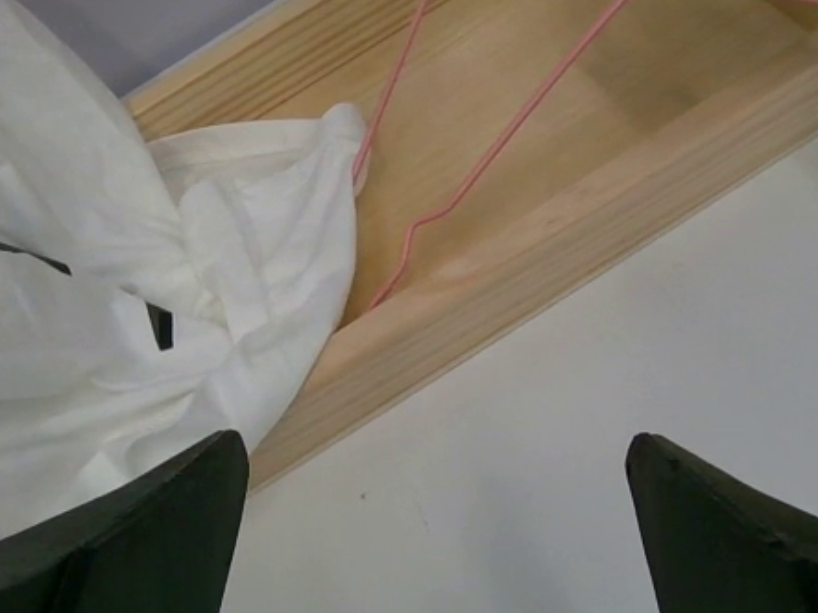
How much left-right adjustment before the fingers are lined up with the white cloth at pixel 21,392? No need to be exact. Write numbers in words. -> left sixteen centimetres
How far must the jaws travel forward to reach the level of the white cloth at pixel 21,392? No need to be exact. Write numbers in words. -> eight centimetres
